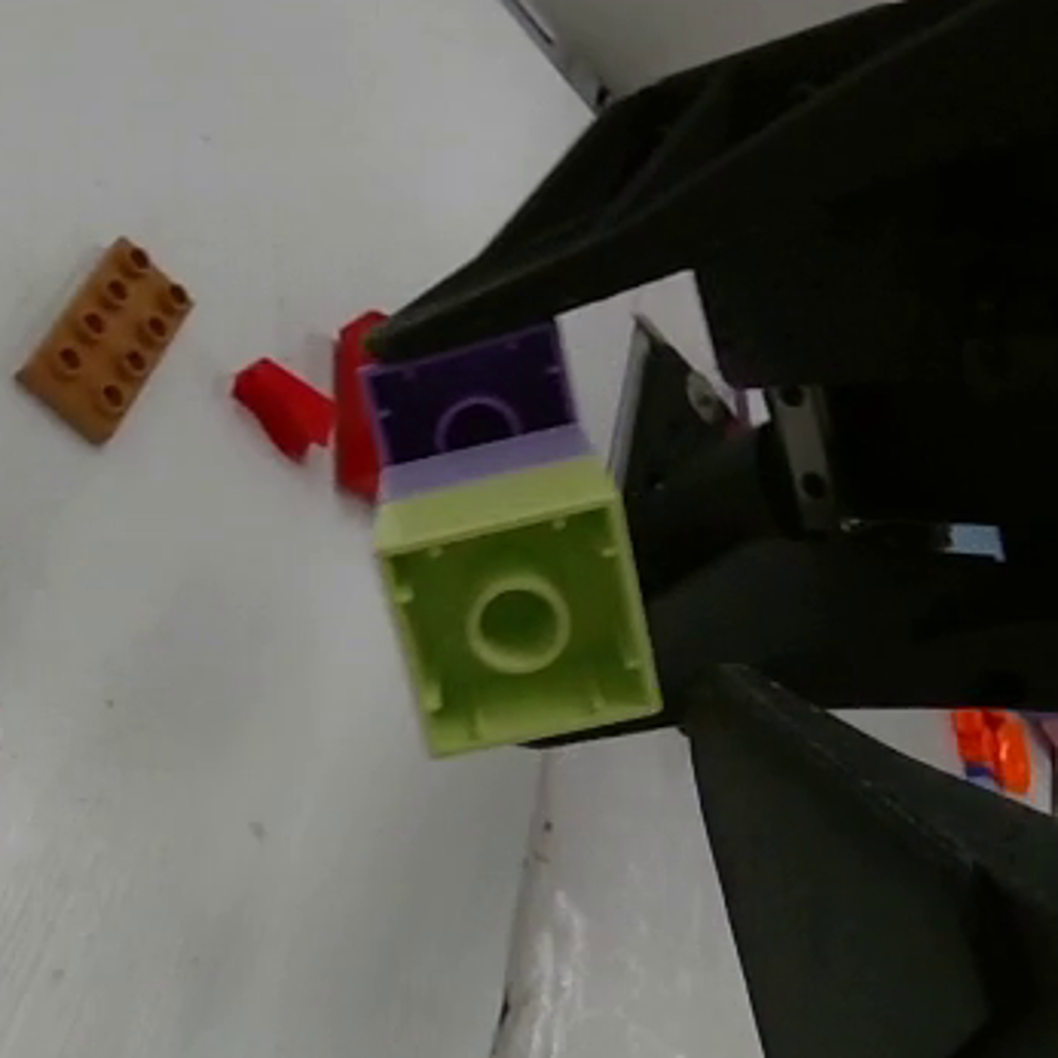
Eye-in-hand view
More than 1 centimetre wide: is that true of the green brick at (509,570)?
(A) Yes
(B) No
(A)
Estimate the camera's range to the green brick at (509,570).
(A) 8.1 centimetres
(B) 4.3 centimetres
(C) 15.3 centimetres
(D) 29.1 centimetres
(C)
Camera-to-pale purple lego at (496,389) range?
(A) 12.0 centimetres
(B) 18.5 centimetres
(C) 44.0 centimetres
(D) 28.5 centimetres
(B)
